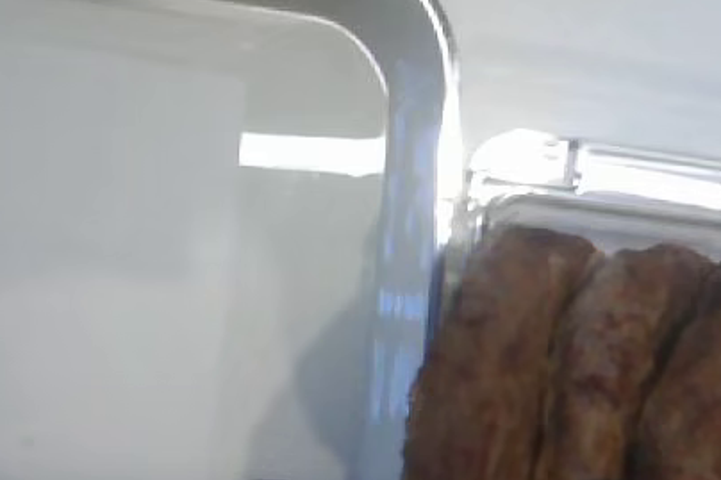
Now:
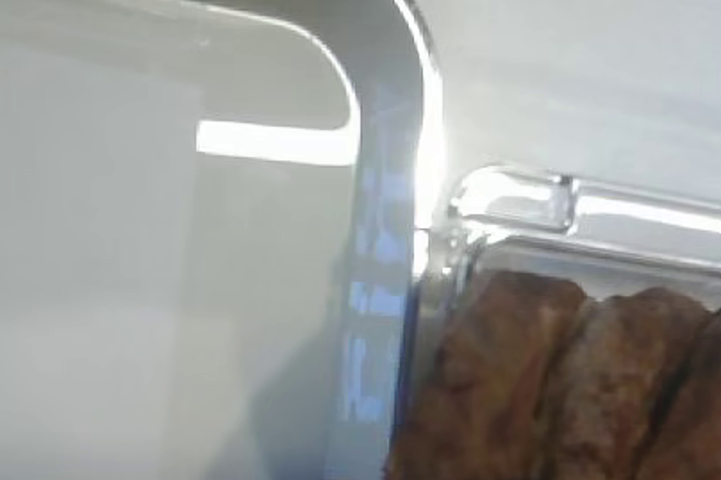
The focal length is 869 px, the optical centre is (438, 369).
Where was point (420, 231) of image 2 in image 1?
[442, 200]
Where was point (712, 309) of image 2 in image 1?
[717, 261]
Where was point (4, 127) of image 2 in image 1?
[71, 120]
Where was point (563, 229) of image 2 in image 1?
[572, 188]
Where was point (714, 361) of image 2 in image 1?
[716, 304]
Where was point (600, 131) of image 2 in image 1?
[613, 106]
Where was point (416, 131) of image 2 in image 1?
[437, 107]
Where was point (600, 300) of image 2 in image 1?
[608, 253]
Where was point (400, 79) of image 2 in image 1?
[423, 58]
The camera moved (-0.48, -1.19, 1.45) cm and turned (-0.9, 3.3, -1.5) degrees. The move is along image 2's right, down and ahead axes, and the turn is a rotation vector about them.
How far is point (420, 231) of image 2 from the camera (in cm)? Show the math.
In image 1: (442, 200)
Lens distortion: small
Without the rotation = (442, 200) rotated by (0.9, -3.3, 1.5) degrees = (396, 185)
Shift in y = 185 - 231 = -46 px
Pixels from centre = 185 - 369 = -184 px
Depth = (focal length * move down - pixels from centre * move ahead) / shift = (869 * (-1.19) - (-184) * 1.45) / (-46) = (-1034.11 - (-266.8)) / (-46) = -767.31 / (-46) = 16.7 cm
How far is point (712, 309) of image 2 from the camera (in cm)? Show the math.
In image 1: (717, 261)
Lens distortion: small
Without the rotation = (717, 261) rotated by (0.9, -3.3, 1.5) degrees = (666, 256)
Shift in y = 256 - 309 = -53 px
Pixels from centre = 256 - 369 = -113 px
Depth = (focal length * move down - pixels from centre * move ahead) / shift = (869 * (-1.19) - (-113) * 1.45) / (-53) = (-1034.11 - (-163.85)) / (-53) = -870.26 / (-53) = 16.4 cm
